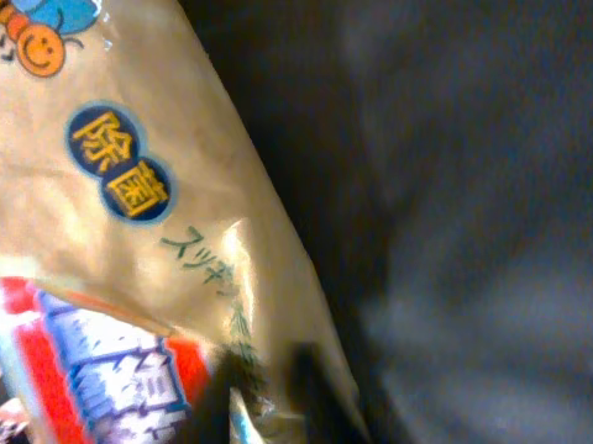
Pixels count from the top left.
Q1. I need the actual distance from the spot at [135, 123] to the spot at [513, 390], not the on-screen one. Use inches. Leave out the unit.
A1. 3.9

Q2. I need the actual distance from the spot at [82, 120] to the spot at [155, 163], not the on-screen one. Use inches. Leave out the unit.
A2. 0.7

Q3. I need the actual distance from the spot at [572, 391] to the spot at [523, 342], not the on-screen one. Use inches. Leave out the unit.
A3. 0.5

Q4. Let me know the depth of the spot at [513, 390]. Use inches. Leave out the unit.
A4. 3.5

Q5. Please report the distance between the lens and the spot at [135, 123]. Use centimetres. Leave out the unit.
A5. 8.3

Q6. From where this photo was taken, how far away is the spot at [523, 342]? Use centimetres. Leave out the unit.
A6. 8.4

